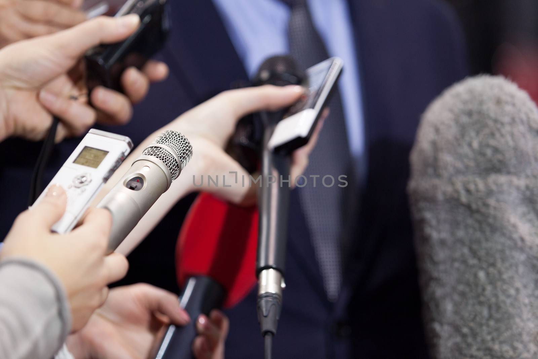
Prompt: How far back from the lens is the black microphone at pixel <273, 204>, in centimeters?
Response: 51.3cm

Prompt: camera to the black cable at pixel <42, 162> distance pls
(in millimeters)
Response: 459mm

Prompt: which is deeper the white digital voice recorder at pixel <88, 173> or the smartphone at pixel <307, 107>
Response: the smartphone

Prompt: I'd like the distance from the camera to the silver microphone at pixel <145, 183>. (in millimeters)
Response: 387mm

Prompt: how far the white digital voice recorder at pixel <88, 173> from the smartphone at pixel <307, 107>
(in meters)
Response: 0.231m

